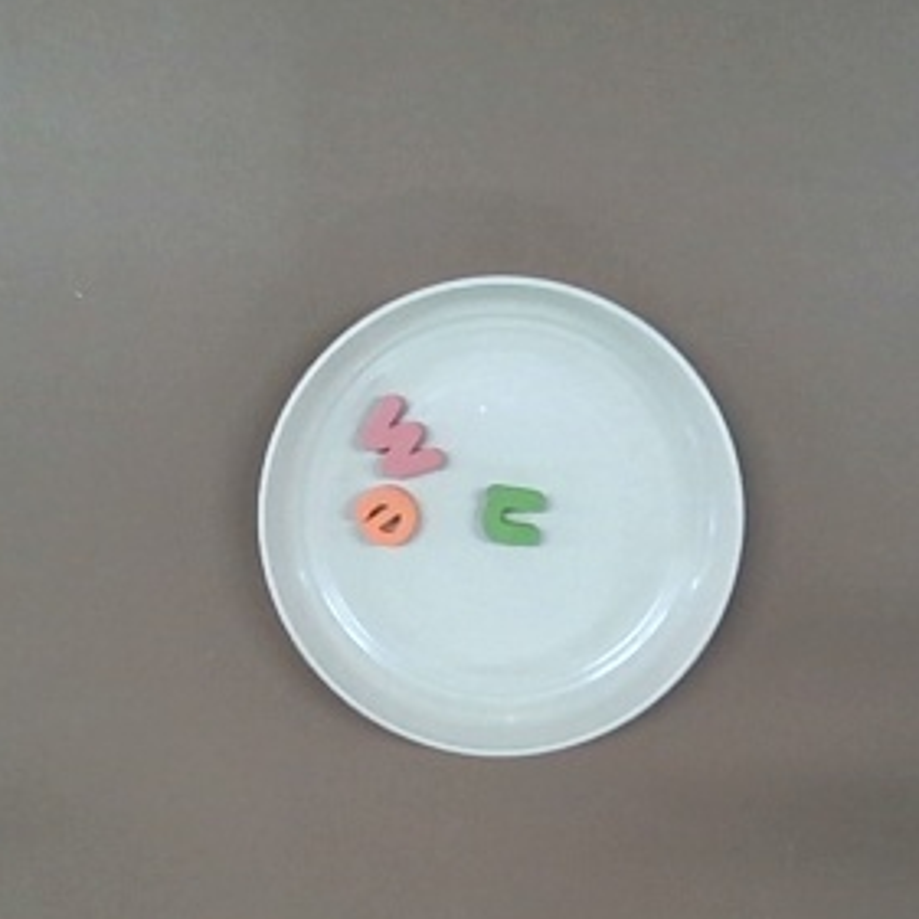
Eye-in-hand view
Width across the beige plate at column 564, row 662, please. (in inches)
7.9 inches
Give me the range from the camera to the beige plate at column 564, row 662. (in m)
0.550 metres
